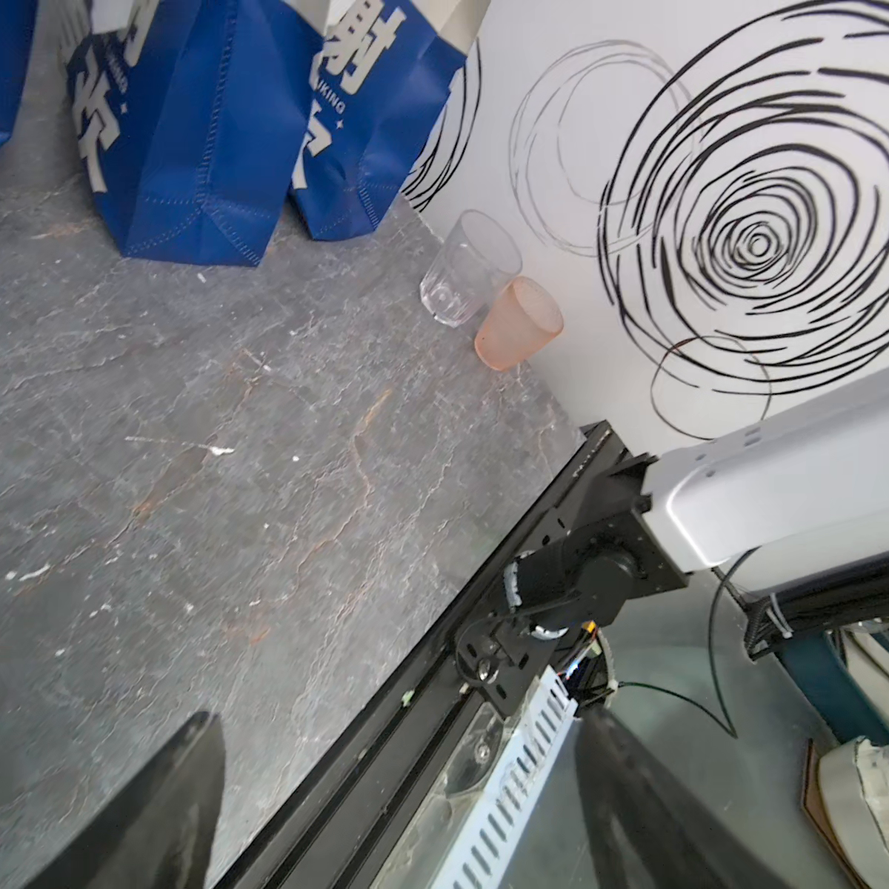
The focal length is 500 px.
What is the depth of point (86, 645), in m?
0.260
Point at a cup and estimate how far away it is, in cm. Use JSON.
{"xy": [524, 322], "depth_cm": 51.5}
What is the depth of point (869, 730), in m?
0.564
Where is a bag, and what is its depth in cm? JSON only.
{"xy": [188, 150], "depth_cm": 33.4}
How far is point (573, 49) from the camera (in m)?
0.532
